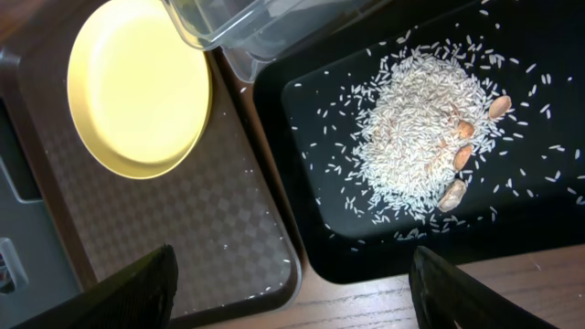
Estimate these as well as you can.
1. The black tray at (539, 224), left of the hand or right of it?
right
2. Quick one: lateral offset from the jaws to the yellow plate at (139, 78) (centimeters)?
16 centimeters to the left
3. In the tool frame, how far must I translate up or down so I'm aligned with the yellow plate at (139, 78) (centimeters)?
2 centimeters up
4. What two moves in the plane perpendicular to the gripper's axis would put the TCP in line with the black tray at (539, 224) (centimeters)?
18 centimeters to the right, 6 centimeters down
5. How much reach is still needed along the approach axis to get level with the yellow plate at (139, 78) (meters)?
0.26 meters
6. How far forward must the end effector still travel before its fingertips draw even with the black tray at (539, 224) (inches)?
4 inches
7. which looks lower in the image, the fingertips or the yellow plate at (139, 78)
the fingertips
